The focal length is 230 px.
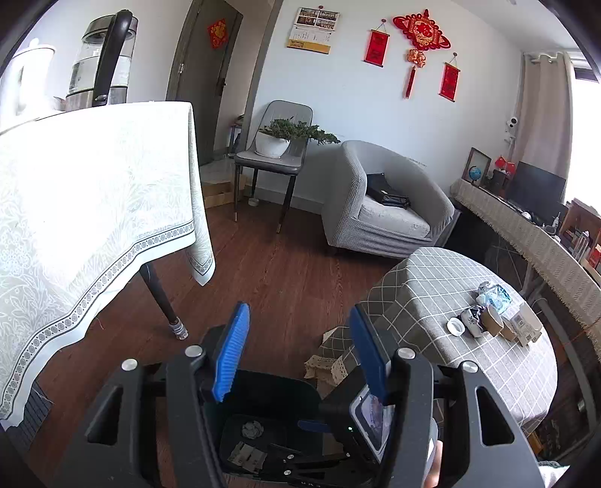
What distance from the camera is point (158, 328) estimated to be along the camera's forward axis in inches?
27.26

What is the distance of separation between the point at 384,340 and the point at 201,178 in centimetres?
232.8

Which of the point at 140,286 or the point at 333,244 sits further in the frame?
the point at 333,244

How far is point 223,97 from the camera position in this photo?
220.4 cm

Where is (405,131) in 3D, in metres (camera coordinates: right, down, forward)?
(0.800, -0.878, 1.434)

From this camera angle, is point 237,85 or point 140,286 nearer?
point 140,286

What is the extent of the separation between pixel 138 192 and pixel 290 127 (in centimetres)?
109.8

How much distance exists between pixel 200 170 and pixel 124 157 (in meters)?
2.32

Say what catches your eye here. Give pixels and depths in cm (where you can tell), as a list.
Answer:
- wad [251,430]: 46.9 cm
- plant [278,150]: 135.1 cm
- grey armchair [379,210]: 116.2 cm
- bin [271,390]: 43.9 cm
- small table [432,293]: 34.5 cm
- white cloth [94,210]

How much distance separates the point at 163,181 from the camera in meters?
0.34

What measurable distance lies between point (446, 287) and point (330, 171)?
143.9 cm

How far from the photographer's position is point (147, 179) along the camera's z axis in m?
0.30

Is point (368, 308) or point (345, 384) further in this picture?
point (368, 308)

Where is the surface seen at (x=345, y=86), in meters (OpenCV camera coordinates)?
(0.337, -1.168, 1.337)

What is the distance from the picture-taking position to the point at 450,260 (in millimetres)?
485

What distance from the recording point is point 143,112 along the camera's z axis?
23.5 cm

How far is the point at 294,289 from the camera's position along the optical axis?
1.06 m

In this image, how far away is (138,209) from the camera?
0.31 m
